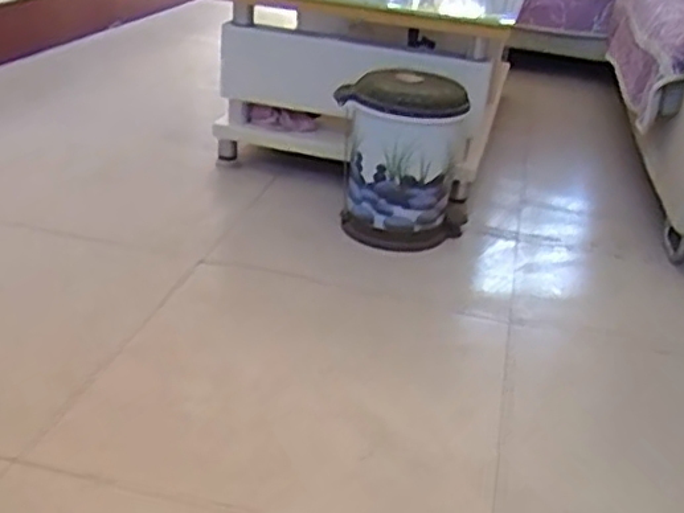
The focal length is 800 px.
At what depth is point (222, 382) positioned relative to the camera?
4.049 ft

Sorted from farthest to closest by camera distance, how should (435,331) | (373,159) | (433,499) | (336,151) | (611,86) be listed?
(611,86) > (336,151) > (373,159) > (435,331) > (433,499)

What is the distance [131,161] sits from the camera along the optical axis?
105.45 inches

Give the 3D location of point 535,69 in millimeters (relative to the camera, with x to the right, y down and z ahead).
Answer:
(670, -650, 2757)

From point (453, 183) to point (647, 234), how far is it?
0.45 metres

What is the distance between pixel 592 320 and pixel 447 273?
0.31 meters

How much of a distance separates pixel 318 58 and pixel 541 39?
1274 mm

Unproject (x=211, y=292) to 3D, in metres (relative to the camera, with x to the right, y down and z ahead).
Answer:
(-0.249, 0.069, 1.516)

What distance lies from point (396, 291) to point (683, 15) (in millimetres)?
908

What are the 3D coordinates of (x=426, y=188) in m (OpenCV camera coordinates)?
(0.167, -0.134, 1.569)

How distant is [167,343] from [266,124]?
27.38 inches

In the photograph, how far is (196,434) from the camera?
1116 mm

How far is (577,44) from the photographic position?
2.60m

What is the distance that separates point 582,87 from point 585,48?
15.1 centimetres

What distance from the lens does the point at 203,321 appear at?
4.593 ft

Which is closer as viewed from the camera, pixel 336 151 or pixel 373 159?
pixel 373 159

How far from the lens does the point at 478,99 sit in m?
1.81

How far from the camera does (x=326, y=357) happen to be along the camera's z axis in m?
1.30

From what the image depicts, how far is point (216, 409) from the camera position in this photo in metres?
1.17

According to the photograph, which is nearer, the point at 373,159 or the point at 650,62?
the point at 373,159

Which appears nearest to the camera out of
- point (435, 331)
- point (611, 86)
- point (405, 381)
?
point (405, 381)

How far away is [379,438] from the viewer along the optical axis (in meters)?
1.10

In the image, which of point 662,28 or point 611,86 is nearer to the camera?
point 662,28
